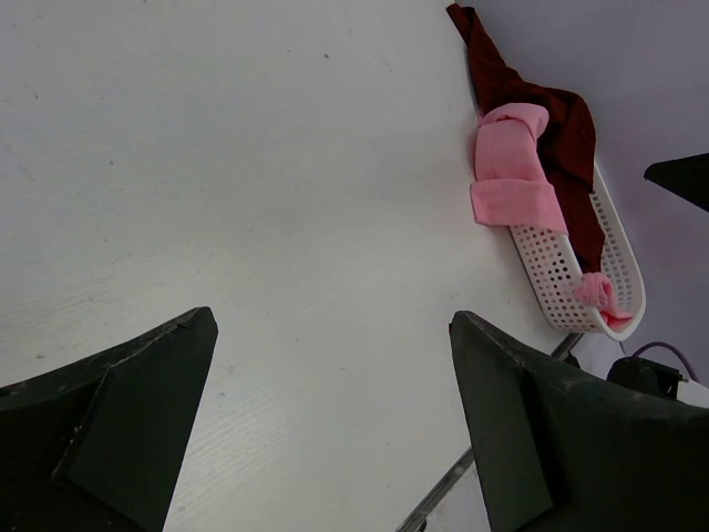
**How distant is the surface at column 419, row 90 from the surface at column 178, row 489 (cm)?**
56.4 centimeters

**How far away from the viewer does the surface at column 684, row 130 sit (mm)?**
665 millimeters

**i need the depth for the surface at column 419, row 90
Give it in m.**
0.619 meters

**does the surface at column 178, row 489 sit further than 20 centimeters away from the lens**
yes

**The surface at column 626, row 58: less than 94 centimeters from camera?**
yes

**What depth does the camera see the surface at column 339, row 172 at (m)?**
0.475 meters

